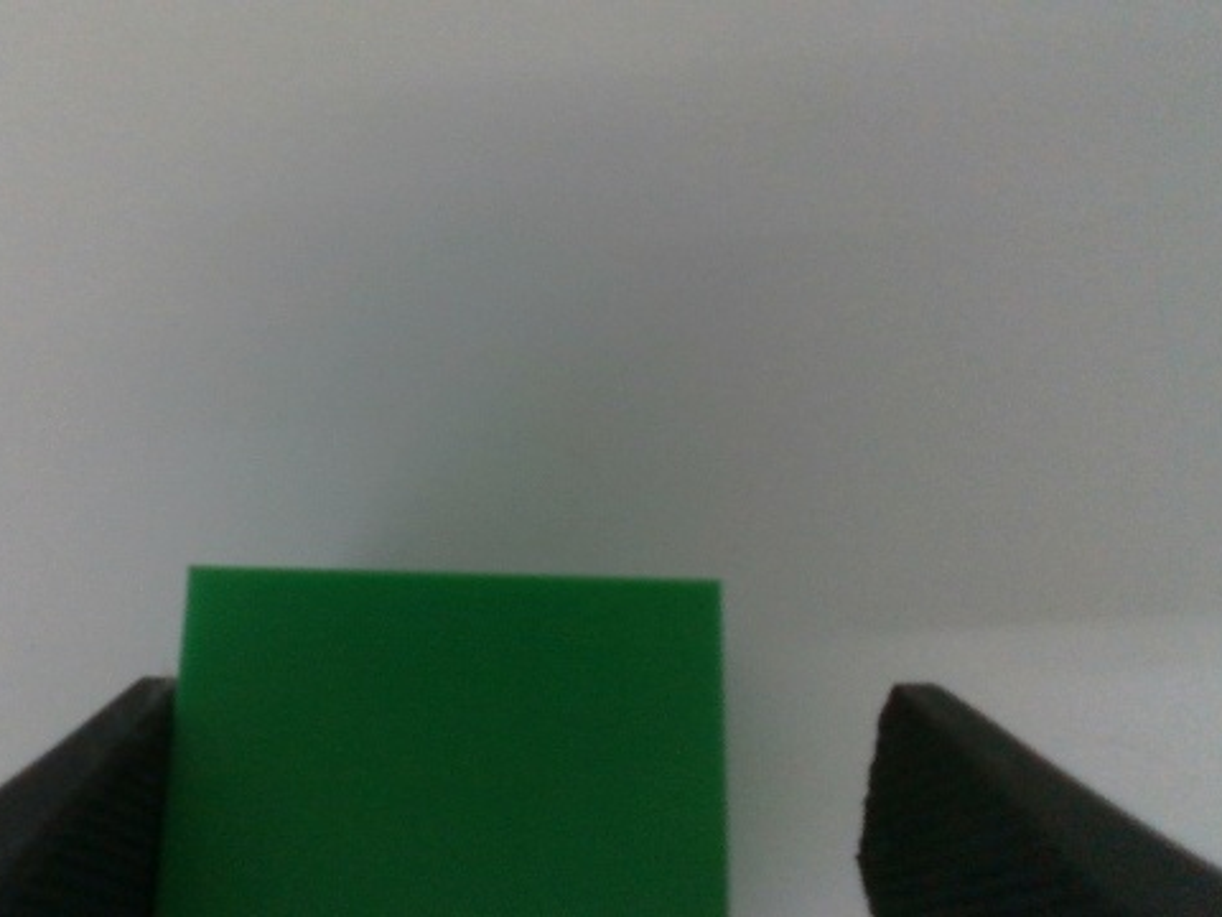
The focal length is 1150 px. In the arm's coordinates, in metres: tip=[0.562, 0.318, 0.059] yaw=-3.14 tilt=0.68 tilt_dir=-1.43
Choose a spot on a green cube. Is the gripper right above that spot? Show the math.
Green cube: pixel (451, 742)
Where the gripper would land: (535, 763)
Error right in the image ≈ -0.007 m
Error up in the image ≈ 0.001 m
Image right, in the arm's axes = (cos(yaw), sin(yaw)) = (cos(-3.14), sin(-3.14)) = (-1.000, -0.002)
Image up, in the arm's axes = (-sin(yaw), cos(yaw)) = (0.002, -1.000)
Move = error right × image right + error up × image up = -0.007 × (-1.000, -0.002) + 0.001 × (0.002, -1.000) = (0.007, -0.001) m
Goal = tip + move = (0.562, 0.318) + (0.007, -0.001) = (0.569, 0.317) m
Distance to move = √(0.007² + (-0.001)²) = 0.007 m
Lined up (within 0.02 m)? 0.007 < 0.02, so yes
